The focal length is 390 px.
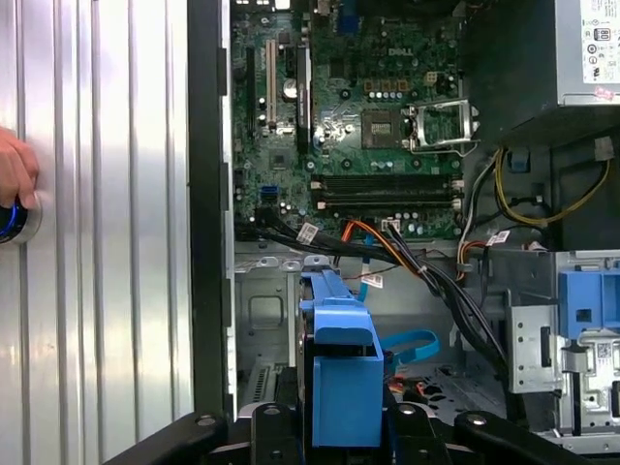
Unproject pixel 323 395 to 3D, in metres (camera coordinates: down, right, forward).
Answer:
(0.046, 0.004, 0.111)

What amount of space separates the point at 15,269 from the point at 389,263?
1.303 feet

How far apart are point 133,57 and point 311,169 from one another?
23.3 cm

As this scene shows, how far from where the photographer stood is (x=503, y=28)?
1.115ft

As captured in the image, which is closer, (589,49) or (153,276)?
(589,49)

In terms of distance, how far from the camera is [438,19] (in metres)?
0.412

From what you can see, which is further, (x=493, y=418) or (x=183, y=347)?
(x=183, y=347)

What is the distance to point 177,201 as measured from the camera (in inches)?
16.50

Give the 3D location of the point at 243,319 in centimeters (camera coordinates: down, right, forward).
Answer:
(8.9, -7.0, 41.8)

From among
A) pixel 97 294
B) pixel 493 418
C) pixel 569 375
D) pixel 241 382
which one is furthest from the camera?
pixel 97 294

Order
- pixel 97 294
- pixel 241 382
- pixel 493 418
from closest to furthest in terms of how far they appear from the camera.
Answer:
pixel 493 418 → pixel 241 382 → pixel 97 294

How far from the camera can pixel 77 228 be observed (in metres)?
0.414

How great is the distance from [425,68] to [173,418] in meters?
0.469

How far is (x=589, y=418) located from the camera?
0.270 meters

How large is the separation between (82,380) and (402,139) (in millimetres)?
432

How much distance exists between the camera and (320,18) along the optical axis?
40.5cm

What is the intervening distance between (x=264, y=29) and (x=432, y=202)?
0.256 metres

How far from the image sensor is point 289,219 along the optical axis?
0.404 m

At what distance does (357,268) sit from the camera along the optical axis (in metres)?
0.369

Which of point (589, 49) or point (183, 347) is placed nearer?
point (589, 49)

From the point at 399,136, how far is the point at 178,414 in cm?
38.5

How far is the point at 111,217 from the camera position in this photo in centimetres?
41.6

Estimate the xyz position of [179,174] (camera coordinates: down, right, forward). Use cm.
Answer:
(-6.8, -14.0, 42.0)
